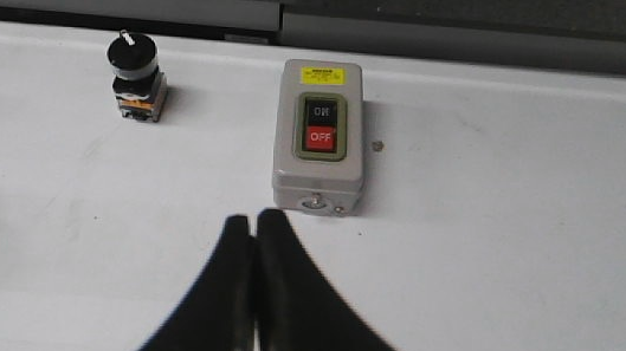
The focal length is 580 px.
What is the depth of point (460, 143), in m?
0.441
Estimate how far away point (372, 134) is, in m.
0.447
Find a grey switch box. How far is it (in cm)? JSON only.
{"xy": [318, 176], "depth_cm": 36.7}
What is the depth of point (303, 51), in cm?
50.1
